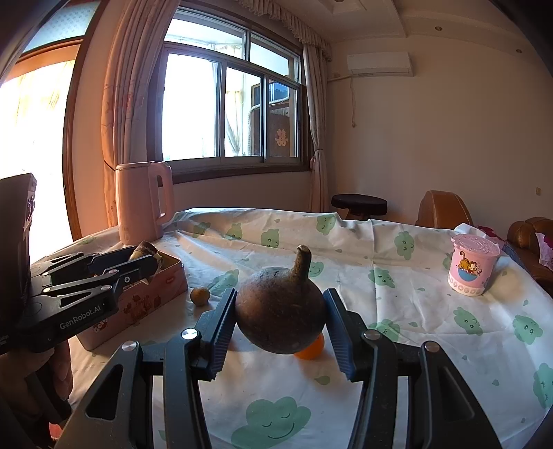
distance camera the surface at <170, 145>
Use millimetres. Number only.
1207
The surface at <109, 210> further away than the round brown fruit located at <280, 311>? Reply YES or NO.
YES
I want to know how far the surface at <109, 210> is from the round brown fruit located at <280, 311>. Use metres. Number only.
1.206
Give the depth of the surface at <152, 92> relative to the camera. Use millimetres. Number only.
904
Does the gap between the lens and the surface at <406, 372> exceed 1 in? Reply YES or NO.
YES
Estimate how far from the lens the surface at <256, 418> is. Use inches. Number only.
4.9
